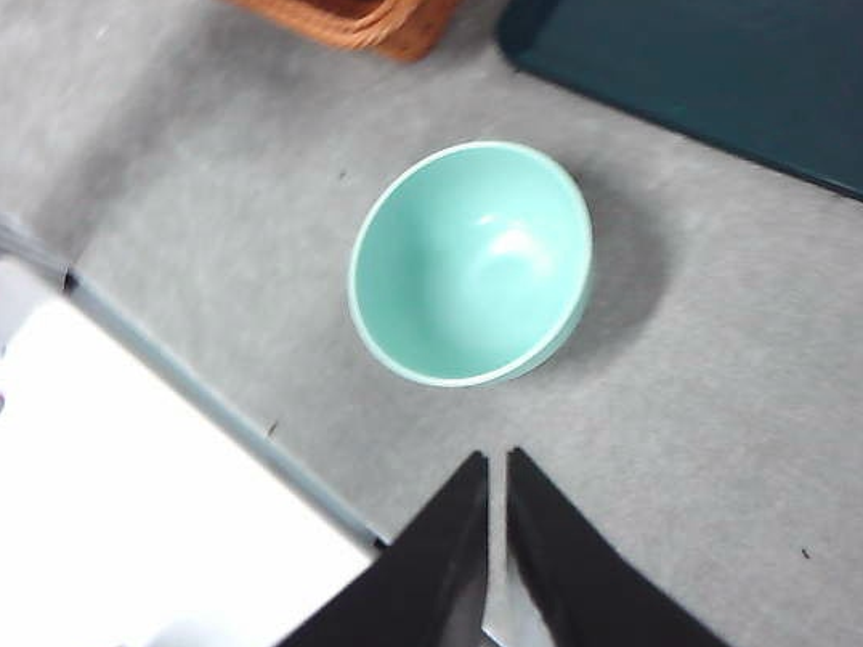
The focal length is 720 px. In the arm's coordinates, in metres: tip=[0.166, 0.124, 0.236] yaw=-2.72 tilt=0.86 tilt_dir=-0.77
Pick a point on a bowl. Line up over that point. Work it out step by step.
Bowl: at (472, 264)
Where the gripper would land: (693, 562)
Gap right in the picture ≈ -0.098 m
Gap up in the picture ≈ 0.149 m
Picture right, in the arm's axes = (cos(yaw), sin(yaw)) = (cos(-2.72), sin(-2.72)) = (-0.912, -0.409)
Picture up, in the arm's axes = (-sin(yaw), cos(yaw)) = (0.409, -0.912)
Move = gap right × picture right + gap up × picture up = -0.098 × (-0.912, -0.409) + 0.149 × (0.409, -0.912) = (0.150, -0.096) m
New position = tip + move = (0.166, 0.124) + (0.150, -0.096) = (0.316, 0.028) m
Length of the move = √(0.150² + (-0.096)²) = 0.178 m
Lined up before the move (within 0.02 m)? 0.178 ≥ 0.02, so no
